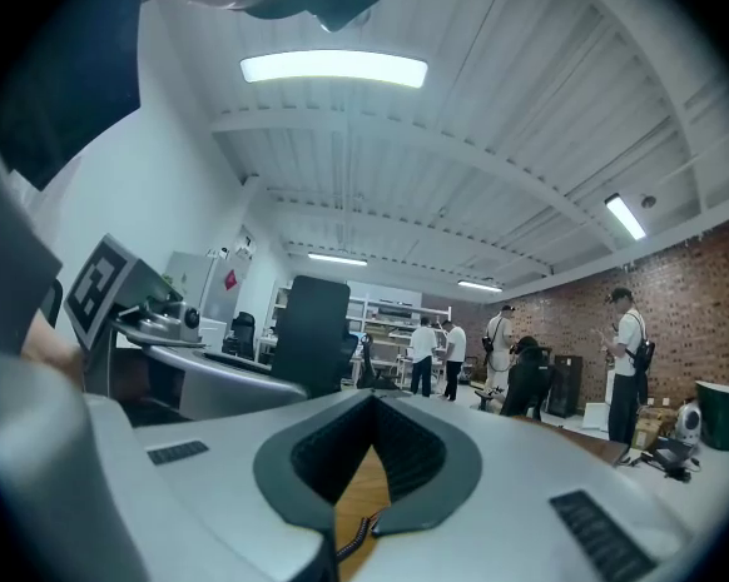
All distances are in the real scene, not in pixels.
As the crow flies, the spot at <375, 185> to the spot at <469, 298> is 363.4cm.
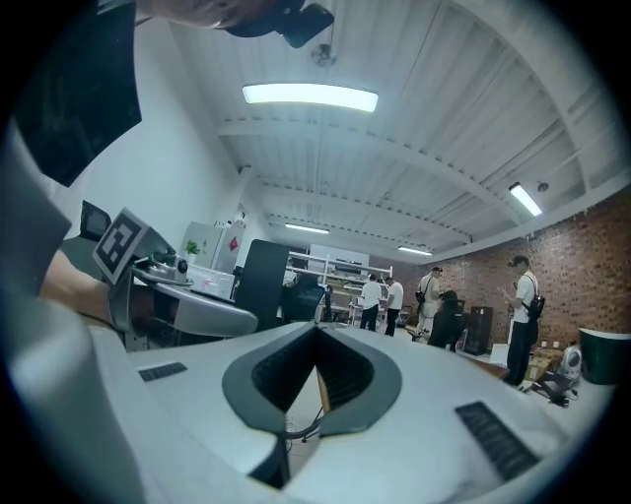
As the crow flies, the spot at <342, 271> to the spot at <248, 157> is 365.0cm.
